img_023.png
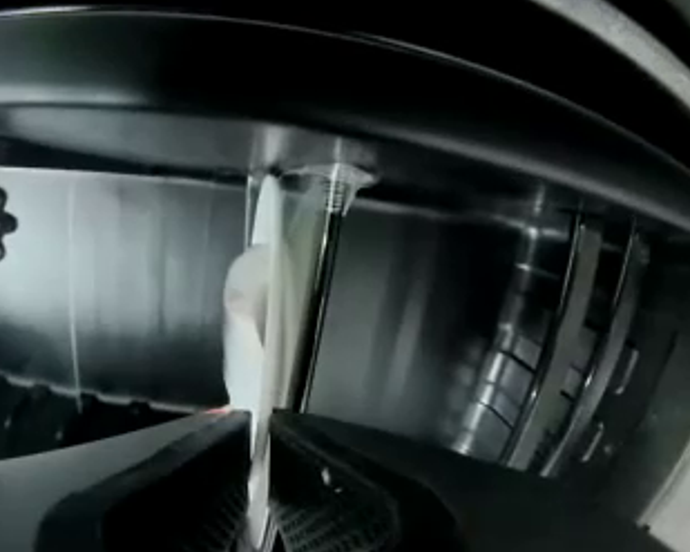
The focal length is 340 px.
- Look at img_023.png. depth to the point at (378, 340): 25 centimeters
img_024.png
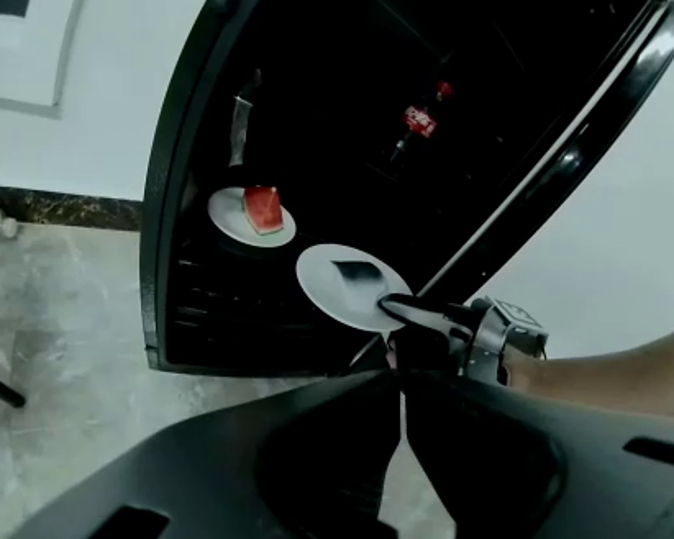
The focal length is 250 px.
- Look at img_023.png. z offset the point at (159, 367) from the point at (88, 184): 8 centimeters
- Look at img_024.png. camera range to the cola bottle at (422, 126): 32 centimeters
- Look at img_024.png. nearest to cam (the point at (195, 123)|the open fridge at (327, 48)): the point at (195, 123)
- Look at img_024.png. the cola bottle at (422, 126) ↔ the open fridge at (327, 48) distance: 20 centimeters
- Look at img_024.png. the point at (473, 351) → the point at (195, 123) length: 29 centimeters
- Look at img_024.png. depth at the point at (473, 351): 20 centimeters
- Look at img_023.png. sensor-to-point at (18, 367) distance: 29 centimeters
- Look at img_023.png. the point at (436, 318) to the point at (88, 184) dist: 35 centimeters
